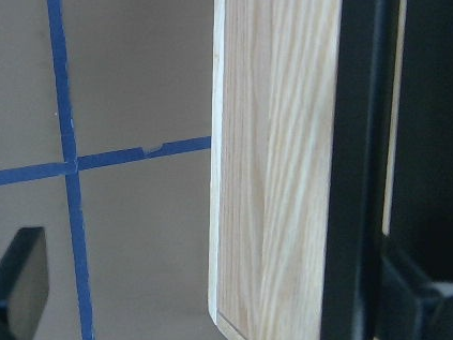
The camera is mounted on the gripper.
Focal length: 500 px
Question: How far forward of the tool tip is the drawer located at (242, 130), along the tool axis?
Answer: The drawer located at (242, 130): 0.191 m.

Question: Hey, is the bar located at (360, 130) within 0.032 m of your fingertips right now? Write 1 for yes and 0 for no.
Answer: 0

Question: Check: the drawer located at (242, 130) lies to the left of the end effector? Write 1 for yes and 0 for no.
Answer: 0

